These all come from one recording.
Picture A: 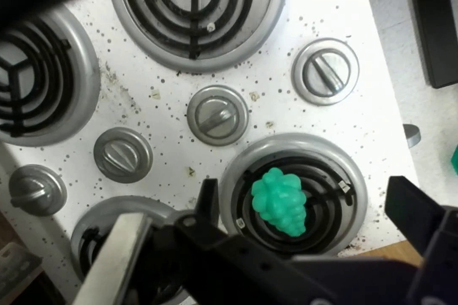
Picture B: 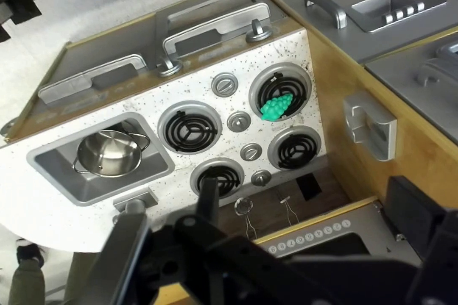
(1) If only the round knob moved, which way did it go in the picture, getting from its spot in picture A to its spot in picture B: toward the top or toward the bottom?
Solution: toward the top
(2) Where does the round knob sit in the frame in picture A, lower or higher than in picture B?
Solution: lower
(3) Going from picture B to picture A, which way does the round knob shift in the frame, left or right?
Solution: left
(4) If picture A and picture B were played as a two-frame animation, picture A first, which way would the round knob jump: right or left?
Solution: right
